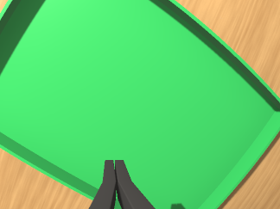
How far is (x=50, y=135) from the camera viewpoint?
256mm

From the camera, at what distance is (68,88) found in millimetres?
248

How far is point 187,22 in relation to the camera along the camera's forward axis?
0.828 ft

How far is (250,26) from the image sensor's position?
10.57 inches

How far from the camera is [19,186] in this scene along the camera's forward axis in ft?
0.875

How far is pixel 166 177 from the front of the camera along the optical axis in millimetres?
292

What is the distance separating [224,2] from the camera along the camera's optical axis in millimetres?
257

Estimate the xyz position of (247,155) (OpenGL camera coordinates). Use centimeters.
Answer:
(13.3, -6.0, -29.9)

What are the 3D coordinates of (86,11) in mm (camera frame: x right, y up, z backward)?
(-49, 89, -232)

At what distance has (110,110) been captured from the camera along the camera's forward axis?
26.1 cm

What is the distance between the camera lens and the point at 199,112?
0.915 ft

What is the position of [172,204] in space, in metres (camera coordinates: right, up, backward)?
(0.042, -0.122, -0.304)
